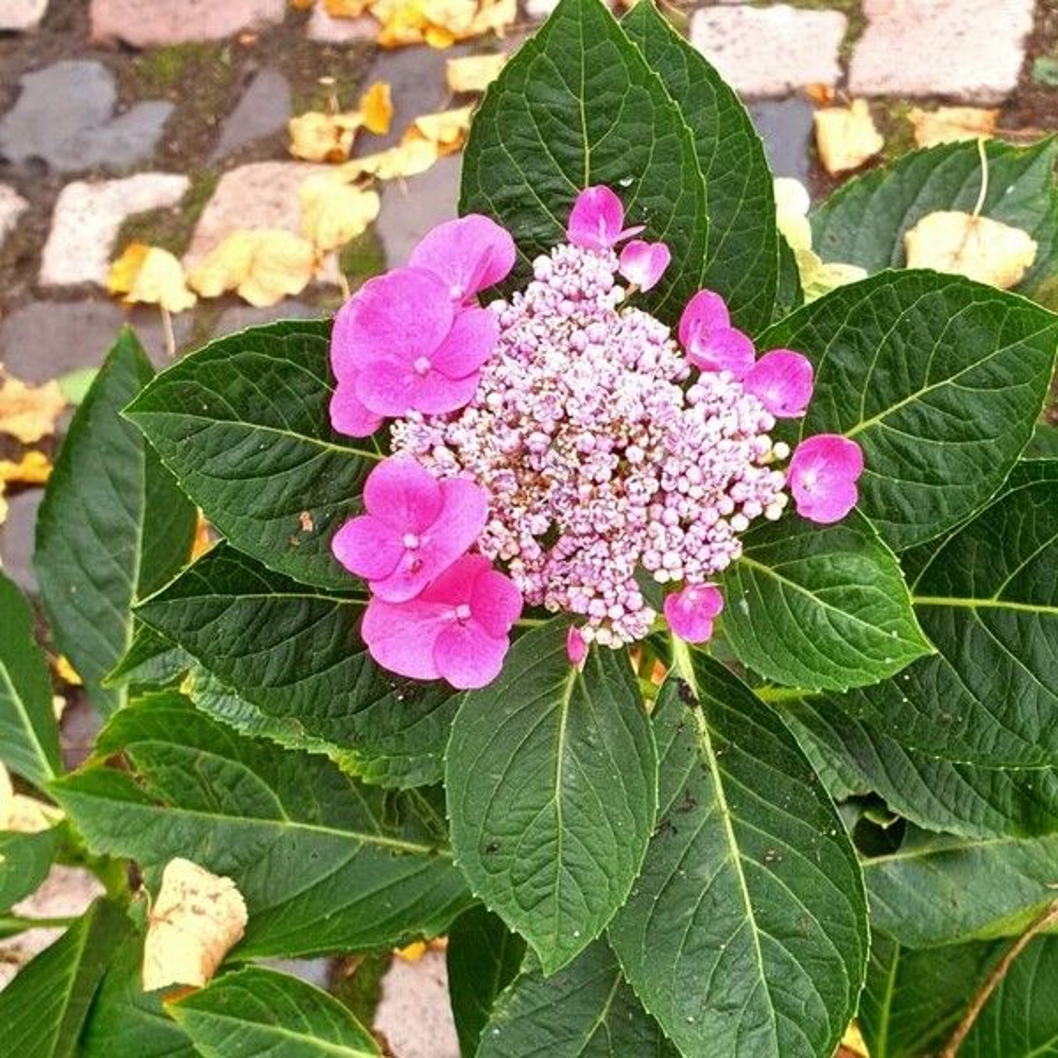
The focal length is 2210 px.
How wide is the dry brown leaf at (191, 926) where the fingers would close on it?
That'd be about 3.2 centimeters.
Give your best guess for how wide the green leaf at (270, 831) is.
Approximately 7.7 centimeters.
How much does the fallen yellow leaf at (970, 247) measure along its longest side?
Maybe 5.0 centimeters.
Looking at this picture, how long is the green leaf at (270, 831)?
I'd say 15.3 centimeters.
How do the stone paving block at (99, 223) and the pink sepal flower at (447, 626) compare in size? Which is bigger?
I'd go with the stone paving block.
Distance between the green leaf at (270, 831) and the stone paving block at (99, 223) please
approx 47.9 centimeters
